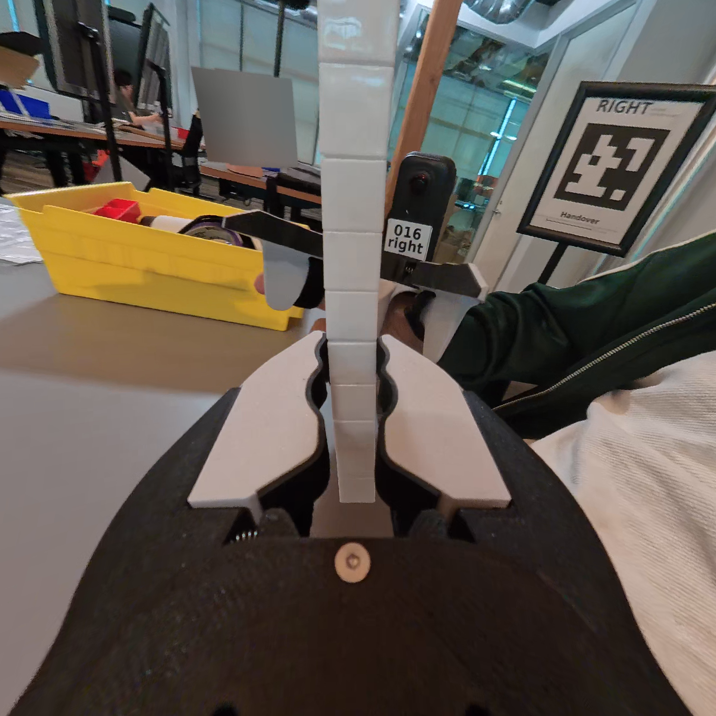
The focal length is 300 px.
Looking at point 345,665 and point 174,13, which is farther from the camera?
point 174,13

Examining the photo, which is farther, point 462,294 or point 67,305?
point 67,305

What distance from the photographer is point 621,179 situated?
663 millimetres

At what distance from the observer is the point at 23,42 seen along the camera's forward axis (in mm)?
1582

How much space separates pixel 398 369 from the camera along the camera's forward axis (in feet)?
0.335

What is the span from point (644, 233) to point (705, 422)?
2.838m

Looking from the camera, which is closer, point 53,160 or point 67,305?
point 67,305

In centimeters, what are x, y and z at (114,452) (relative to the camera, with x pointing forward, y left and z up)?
(20.9, 16.9, -6.6)

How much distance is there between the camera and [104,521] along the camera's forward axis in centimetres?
17.3

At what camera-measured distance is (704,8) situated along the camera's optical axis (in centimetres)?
188.8

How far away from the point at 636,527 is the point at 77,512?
343 millimetres

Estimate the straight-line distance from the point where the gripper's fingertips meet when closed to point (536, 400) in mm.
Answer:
297

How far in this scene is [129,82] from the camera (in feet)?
11.853

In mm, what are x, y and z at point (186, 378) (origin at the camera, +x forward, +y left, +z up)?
(286, 164, -19)

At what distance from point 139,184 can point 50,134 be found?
65.6 cm

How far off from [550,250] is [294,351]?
3115mm

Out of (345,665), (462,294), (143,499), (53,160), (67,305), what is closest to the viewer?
(345,665)

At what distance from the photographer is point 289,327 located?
419 mm

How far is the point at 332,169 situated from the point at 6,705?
22.9cm

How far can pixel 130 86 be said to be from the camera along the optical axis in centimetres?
348.3

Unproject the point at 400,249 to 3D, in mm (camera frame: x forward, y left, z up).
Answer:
(264, -38, 96)

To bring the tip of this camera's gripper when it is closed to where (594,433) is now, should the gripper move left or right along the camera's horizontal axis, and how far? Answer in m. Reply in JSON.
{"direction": "right", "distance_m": 0.193}

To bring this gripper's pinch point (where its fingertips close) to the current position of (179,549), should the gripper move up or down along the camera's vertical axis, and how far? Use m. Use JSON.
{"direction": "down", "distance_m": 0.045}

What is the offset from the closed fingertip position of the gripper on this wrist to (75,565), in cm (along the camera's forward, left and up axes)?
(0.9, 14.3, -11.6)

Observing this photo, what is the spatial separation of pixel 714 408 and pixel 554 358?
16.3 cm

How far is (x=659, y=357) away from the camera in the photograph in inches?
10.96

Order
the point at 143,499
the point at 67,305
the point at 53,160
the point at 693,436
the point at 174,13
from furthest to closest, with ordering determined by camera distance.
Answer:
the point at 174,13
the point at 53,160
the point at 67,305
the point at 693,436
the point at 143,499
